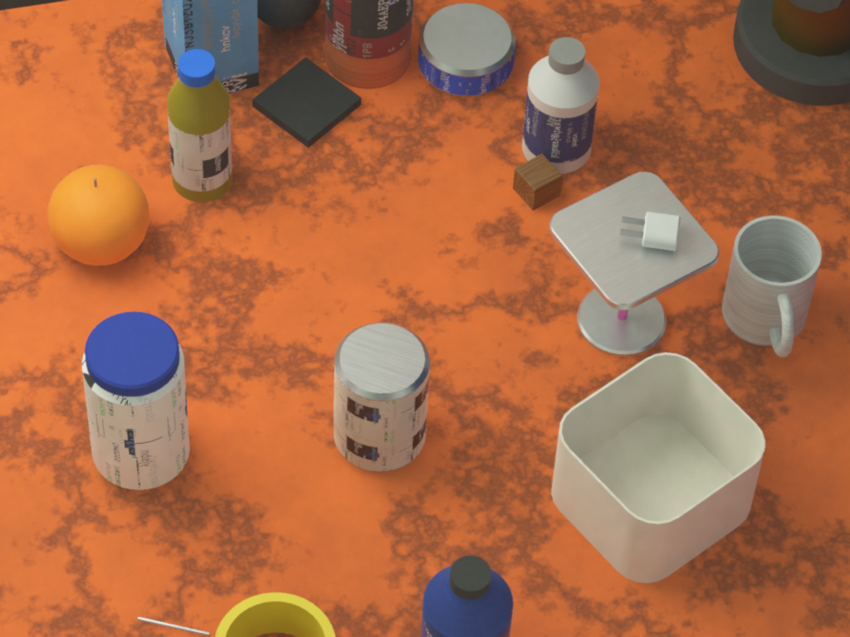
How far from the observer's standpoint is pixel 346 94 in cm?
249.4

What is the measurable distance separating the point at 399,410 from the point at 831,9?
0.529 meters

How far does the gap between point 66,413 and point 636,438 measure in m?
0.459

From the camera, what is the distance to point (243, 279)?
2.387 metres

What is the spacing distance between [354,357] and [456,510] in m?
0.154

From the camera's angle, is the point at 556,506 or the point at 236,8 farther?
the point at 236,8

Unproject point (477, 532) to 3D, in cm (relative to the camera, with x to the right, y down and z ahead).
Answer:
(4.1, 16.9, 225.1)

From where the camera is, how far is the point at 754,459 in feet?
7.333

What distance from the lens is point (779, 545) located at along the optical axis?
2253mm

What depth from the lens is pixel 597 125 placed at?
2496 millimetres

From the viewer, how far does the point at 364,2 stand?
2.419 meters

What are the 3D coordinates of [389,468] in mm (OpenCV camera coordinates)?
(-28, 119, 2273)

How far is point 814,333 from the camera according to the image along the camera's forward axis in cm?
237.4

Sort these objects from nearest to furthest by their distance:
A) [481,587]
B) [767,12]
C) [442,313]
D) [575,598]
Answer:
[481,587]
[575,598]
[442,313]
[767,12]

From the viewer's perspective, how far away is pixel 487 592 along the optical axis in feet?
6.827

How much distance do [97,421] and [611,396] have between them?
40.1 centimetres
